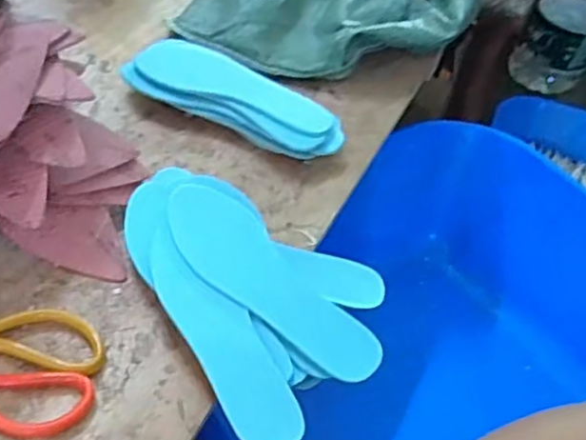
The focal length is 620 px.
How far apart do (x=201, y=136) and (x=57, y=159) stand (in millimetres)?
200

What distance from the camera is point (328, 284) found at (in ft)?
1.734

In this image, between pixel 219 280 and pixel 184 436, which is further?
pixel 219 280

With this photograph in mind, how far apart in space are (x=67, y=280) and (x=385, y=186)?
54.7 centimetres

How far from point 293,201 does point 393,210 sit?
35.0cm

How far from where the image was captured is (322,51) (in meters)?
0.767

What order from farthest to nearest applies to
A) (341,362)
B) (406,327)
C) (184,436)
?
(406,327) > (341,362) > (184,436)

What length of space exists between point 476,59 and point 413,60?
2.999 ft

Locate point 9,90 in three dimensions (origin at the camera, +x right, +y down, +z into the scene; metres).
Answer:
(-0.221, -0.100, 0.475)

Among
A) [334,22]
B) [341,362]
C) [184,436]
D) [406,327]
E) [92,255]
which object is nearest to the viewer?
[184,436]

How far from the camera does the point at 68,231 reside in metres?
0.519

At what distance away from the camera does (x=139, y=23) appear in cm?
80.4

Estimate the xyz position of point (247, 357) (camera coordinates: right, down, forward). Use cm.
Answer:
(-3.4, 10.4, 45.6)

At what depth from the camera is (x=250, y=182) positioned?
2.068ft

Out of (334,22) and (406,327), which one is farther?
(406,327)

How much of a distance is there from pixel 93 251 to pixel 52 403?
148 millimetres

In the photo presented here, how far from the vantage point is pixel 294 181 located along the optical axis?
0.647 m

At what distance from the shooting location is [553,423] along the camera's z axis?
0.321 metres

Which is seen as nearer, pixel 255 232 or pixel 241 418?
pixel 241 418

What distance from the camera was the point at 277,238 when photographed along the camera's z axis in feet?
1.909

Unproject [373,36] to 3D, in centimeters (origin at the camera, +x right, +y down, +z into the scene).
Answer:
(8.4, -19.9, 77.2)

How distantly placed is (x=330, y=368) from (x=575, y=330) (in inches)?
20.42

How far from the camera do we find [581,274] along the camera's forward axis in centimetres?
87.4
